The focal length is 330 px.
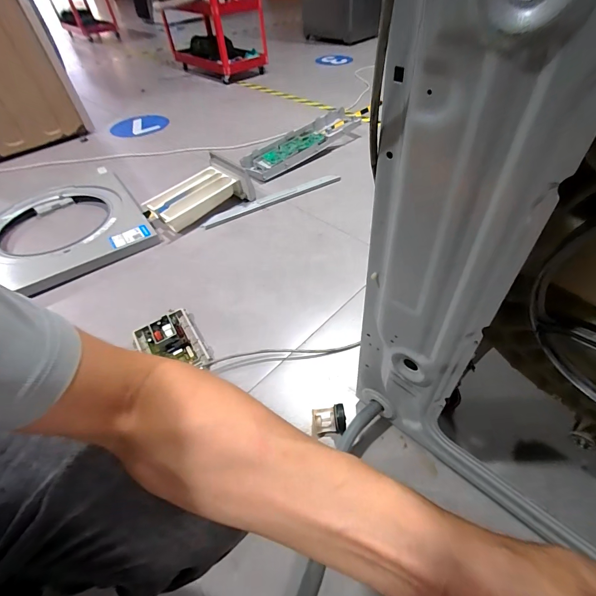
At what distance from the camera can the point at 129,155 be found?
146.4 centimetres

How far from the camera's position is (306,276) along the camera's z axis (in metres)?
0.92

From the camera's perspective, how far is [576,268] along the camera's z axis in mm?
267

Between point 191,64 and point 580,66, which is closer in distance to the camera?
point 580,66

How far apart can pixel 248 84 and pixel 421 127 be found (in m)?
2.18

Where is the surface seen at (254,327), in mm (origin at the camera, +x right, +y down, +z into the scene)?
(-103, 69, 833)

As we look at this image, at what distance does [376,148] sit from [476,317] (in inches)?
7.06

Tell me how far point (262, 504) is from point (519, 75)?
0.30 m

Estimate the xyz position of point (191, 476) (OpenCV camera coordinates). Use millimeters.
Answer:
(-70, 119, 235)

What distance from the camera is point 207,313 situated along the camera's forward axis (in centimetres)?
86.2

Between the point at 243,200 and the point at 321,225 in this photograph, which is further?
the point at 243,200

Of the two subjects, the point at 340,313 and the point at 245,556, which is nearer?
the point at 245,556

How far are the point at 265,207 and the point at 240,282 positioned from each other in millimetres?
368

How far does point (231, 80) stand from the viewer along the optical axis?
6.536ft

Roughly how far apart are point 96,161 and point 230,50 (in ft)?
4.33

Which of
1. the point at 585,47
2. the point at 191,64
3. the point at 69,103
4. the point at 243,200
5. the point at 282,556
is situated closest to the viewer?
the point at 585,47

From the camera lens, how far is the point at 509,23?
0.15 meters

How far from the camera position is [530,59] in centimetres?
16.0

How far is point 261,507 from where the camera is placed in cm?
21.6

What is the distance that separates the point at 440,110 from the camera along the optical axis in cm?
21.2

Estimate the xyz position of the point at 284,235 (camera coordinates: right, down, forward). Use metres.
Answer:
(-0.038, -0.197, 1.026)

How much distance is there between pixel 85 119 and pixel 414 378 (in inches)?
75.54

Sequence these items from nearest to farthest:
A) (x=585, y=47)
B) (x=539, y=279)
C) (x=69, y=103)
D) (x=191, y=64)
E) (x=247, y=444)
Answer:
(x=585, y=47), (x=247, y=444), (x=539, y=279), (x=69, y=103), (x=191, y=64)
